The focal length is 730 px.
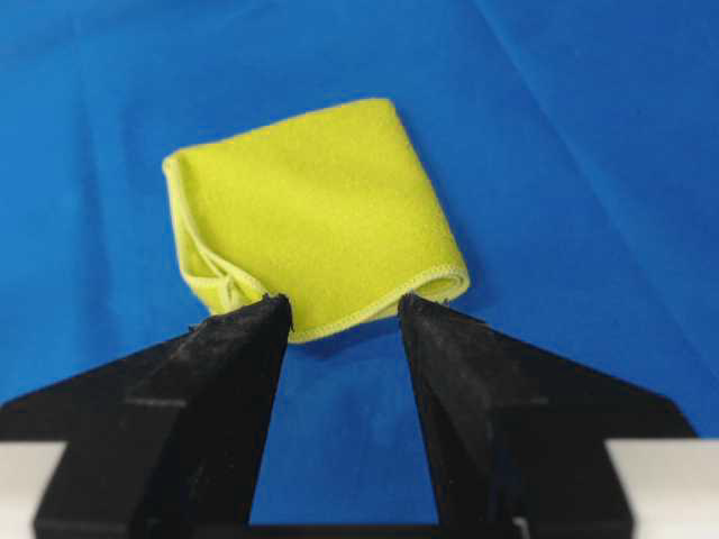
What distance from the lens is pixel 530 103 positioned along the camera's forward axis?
444 millimetres

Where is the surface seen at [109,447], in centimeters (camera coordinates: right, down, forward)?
(-2.6, 1.8, 7.8)

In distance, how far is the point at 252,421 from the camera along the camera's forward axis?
12.8 centimetres

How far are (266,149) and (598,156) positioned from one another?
0.188 m

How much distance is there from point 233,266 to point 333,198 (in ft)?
0.232

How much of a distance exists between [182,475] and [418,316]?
0.212 feet

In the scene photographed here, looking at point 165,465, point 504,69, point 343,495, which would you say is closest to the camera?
point 165,465

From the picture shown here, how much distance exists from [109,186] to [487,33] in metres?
0.268

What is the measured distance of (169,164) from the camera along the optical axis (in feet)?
1.393

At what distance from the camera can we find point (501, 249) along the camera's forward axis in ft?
1.263

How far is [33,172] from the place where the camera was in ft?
1.573

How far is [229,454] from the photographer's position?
0.398 ft

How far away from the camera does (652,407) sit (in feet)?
0.289

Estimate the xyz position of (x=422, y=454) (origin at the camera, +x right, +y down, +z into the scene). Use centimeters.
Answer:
(3.1, 7.9, 32.9)

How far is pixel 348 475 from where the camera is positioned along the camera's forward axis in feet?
1.081

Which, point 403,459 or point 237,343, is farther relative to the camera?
point 403,459

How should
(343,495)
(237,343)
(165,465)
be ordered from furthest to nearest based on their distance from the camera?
(343,495), (237,343), (165,465)

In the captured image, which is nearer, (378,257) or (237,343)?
(237,343)

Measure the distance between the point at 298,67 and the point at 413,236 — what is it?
0.193 m

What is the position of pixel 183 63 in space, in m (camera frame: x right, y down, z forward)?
(-0.123, -0.155, 0.522)

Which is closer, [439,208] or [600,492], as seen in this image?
[600,492]

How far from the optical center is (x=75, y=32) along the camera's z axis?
568 mm

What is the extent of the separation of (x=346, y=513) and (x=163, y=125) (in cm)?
29.3
